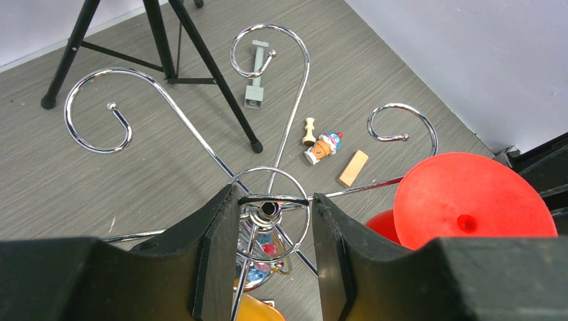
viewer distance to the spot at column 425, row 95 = 26 inches.
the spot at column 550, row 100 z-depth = 21 inches.
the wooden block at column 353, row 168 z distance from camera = 21 inches.
